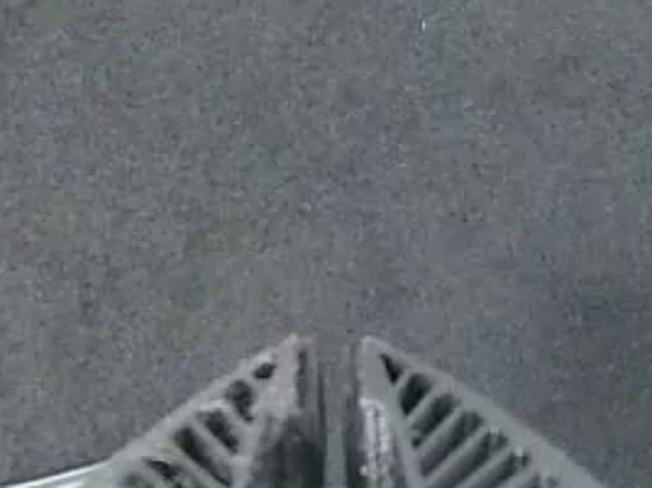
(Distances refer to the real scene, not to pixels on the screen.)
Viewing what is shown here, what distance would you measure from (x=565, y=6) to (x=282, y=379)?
0.154 metres

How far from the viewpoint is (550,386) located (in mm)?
215

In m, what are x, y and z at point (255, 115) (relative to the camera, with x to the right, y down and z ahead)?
(-0.015, -0.028, 0.243)

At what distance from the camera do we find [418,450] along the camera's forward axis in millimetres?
115

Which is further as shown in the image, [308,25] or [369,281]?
[308,25]

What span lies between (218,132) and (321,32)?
34 millimetres

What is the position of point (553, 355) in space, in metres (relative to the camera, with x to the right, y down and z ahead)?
(0.045, 0.022, 0.217)

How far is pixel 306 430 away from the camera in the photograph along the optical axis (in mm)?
129

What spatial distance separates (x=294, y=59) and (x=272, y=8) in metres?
0.015

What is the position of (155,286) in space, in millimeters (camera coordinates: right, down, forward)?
(-34, 9, 227)

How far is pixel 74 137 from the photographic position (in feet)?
0.794

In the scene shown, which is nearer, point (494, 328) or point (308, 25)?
point (494, 328)

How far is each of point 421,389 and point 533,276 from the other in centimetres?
10.2

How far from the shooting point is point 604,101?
9.47 inches

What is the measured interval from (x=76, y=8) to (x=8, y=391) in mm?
89

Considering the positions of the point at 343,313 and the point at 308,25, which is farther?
the point at 308,25

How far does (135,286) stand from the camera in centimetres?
22.7

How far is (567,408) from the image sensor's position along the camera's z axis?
0.213m

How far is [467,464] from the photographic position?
4.43 inches

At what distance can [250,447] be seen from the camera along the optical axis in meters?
0.115

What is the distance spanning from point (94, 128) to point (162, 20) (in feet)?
0.100
